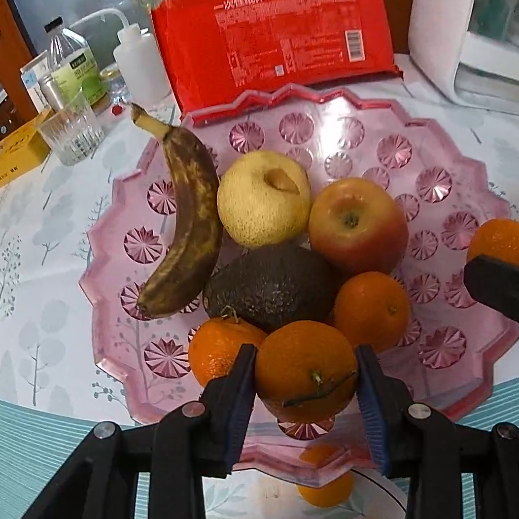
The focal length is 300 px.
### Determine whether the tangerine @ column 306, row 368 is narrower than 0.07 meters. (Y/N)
Y.

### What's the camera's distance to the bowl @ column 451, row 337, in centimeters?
About 15.5 centimeters from the camera.

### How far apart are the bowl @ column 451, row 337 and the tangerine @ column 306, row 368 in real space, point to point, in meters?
About 0.102 meters.

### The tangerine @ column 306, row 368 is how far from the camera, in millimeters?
Its depth is about 98 millimeters.

